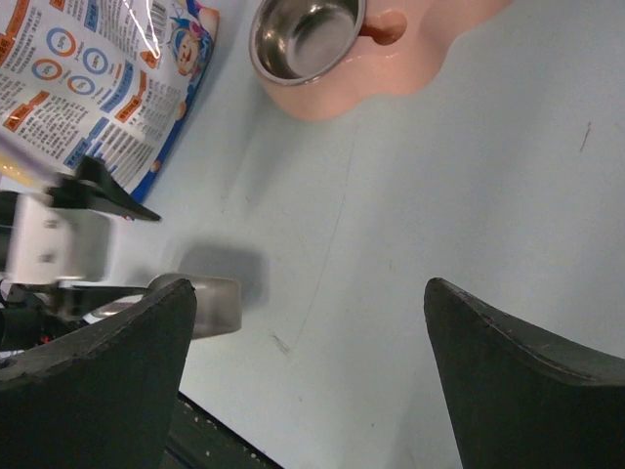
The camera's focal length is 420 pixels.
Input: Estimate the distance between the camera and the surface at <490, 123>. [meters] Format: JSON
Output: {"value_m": 0.380}
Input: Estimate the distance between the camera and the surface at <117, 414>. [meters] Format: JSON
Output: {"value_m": 0.091}
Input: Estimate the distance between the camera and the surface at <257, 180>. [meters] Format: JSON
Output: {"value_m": 0.491}
